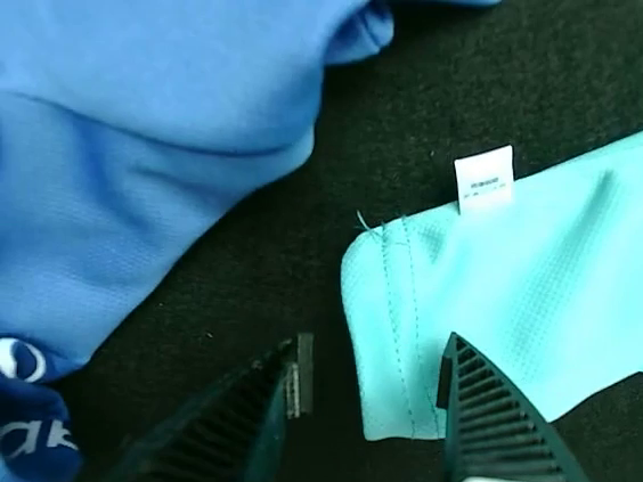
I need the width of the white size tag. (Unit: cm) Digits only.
1.7

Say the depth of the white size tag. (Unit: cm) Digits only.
15.3

